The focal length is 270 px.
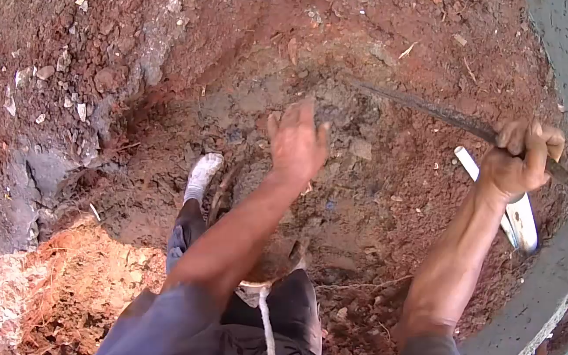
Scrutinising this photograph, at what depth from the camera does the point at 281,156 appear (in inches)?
15.64

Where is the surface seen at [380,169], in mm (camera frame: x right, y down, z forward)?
(307, -29, 827)

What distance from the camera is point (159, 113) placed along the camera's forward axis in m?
0.630

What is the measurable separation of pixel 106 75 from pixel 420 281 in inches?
20.61

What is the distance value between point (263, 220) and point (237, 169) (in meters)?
0.642

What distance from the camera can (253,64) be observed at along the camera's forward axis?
703 millimetres

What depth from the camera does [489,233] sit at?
239 millimetres

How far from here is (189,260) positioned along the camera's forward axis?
288 millimetres

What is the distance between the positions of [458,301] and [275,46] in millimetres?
690

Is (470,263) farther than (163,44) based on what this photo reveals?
No

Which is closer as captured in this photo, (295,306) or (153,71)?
(153,71)

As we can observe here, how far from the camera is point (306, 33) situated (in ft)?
2.132

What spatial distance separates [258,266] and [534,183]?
0.994m

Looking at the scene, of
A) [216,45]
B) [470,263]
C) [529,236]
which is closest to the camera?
[470,263]

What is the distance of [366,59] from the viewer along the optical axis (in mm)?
700

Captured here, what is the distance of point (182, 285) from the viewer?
25.8 cm

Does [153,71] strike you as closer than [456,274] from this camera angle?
No

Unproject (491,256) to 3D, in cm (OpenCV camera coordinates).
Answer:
(60.6, 22.6, 59.1)

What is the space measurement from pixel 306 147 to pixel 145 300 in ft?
0.952

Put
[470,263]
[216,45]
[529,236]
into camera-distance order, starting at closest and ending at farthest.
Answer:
[470,263] < [216,45] < [529,236]

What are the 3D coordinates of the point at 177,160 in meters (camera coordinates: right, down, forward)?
(-0.390, -0.065, 0.932)

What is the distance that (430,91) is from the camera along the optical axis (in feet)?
2.198

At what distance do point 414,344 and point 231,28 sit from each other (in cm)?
60.5
